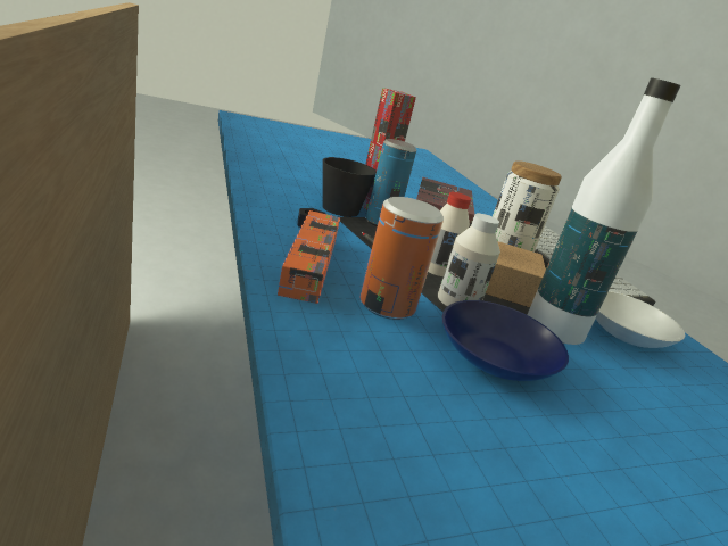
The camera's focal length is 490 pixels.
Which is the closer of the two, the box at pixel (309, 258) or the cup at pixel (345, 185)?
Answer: the box
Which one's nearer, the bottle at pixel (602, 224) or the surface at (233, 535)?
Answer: the bottle at pixel (602, 224)
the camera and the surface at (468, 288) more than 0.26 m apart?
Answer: yes
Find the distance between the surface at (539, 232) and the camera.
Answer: approx. 0.742 m
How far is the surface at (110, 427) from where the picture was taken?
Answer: approx. 1.190 m
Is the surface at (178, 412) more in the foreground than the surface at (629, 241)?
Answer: no
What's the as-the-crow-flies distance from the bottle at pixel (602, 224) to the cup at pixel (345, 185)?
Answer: approx. 0.394 m
